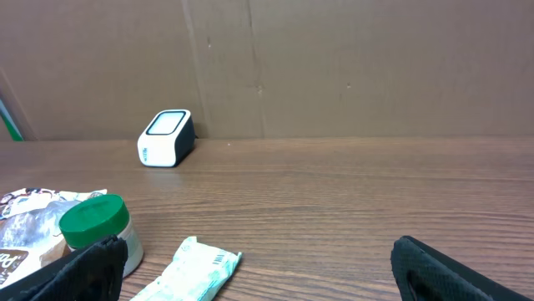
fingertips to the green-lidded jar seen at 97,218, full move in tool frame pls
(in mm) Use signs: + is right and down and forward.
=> -184, 120, 163
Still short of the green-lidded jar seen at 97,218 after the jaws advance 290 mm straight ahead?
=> Nope.
